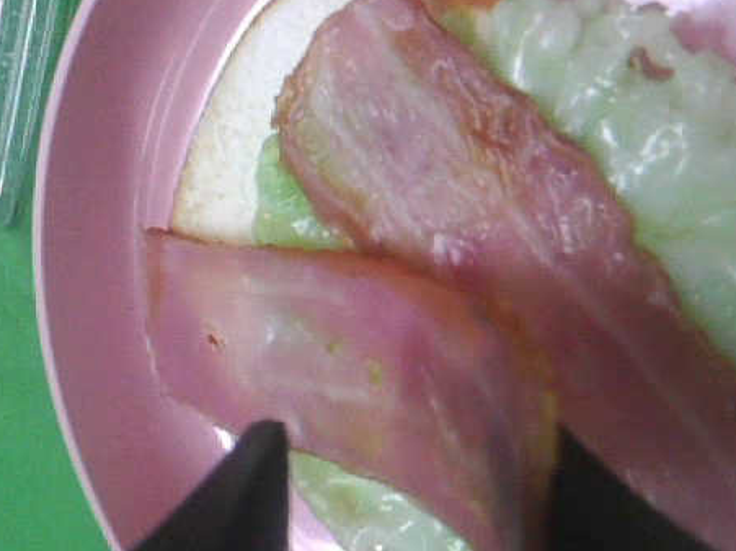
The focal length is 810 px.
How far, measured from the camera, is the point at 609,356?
0.422 ft

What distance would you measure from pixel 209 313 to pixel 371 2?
73mm

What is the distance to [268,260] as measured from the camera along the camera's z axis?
0.161 m

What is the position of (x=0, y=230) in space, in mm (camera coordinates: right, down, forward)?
(-108, -13, 244)

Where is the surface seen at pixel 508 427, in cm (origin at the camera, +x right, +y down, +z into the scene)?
(1.8, 2.0, 10.8)

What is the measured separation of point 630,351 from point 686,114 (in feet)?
0.121

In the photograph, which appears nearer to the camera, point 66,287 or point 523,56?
point 523,56

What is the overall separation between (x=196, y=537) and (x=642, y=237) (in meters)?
0.080

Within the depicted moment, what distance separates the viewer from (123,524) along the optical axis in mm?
195

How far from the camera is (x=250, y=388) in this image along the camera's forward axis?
0.558 feet

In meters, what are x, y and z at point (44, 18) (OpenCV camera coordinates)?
(-0.086, -0.069, 0.221)

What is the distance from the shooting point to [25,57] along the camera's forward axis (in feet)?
0.743

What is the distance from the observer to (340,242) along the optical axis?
153 millimetres

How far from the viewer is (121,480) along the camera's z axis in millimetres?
198

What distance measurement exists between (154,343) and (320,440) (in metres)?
0.051

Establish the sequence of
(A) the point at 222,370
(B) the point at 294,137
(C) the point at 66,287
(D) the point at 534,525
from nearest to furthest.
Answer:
(D) the point at 534,525
(B) the point at 294,137
(A) the point at 222,370
(C) the point at 66,287

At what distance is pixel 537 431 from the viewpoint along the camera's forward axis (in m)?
0.108

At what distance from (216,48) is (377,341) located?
82 millimetres

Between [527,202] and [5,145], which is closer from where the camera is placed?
[527,202]

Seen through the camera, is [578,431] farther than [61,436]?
No

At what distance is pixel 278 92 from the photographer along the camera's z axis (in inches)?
6.19

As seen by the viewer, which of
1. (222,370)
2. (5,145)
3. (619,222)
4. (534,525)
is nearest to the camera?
(534,525)

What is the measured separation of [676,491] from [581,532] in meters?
0.050
